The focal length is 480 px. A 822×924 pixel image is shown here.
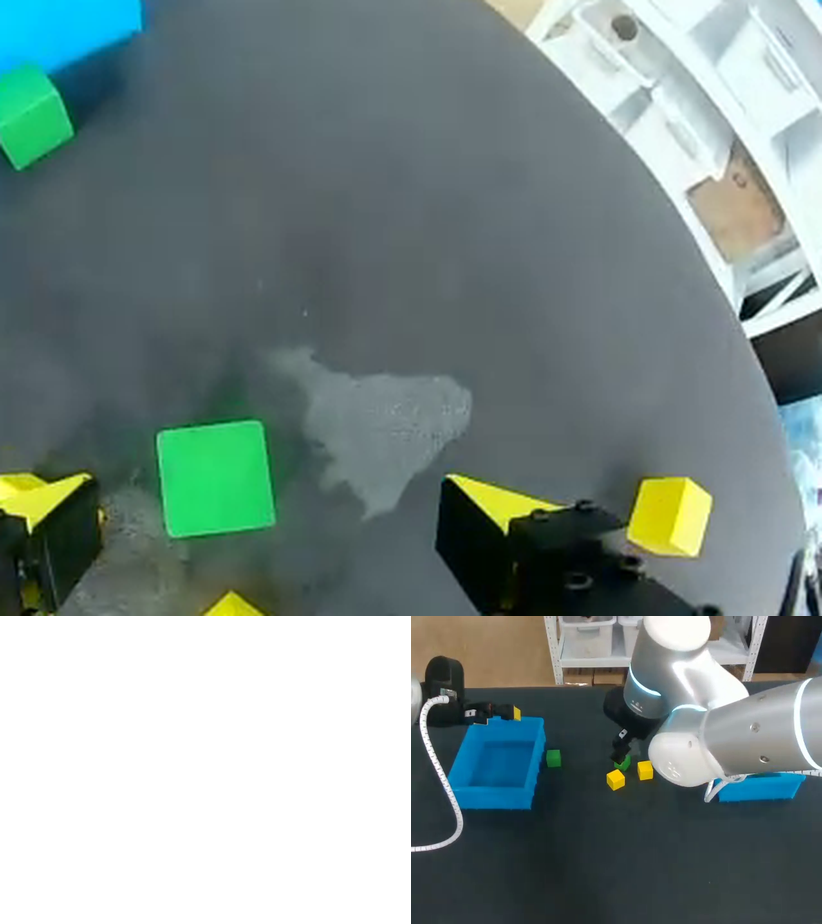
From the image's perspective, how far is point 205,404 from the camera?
139mm

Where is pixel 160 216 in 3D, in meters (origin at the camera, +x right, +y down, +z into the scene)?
(-0.089, -0.035, 0.153)

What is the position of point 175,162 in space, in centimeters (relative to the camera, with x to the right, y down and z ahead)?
(-8.9, -5.8, 16.2)

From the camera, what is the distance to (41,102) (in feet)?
0.411

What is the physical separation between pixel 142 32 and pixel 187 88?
0.052 meters

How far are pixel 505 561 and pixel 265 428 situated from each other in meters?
0.094

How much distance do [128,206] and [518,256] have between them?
0.161 m

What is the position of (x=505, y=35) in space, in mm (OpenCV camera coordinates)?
(72, -174, 269)

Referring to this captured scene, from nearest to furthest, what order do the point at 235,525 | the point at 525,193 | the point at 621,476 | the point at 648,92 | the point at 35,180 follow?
the point at 235,525 → the point at 35,180 → the point at 621,476 → the point at 525,193 → the point at 648,92

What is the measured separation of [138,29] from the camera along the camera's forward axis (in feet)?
0.573

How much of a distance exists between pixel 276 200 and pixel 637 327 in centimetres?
18.1

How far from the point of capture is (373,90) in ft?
0.684

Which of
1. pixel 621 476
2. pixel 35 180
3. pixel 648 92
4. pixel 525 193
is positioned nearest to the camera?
pixel 35 180

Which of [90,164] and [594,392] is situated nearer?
[90,164]

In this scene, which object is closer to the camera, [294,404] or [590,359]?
[294,404]

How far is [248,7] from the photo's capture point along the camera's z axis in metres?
0.203

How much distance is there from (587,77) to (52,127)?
1.428m

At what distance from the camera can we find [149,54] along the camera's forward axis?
17.4cm

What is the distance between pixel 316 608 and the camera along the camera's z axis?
0.431ft

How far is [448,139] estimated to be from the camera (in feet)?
0.701

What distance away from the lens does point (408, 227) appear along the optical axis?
0.188m

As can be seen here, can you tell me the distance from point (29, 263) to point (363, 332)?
126 mm

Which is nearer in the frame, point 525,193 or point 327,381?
point 327,381
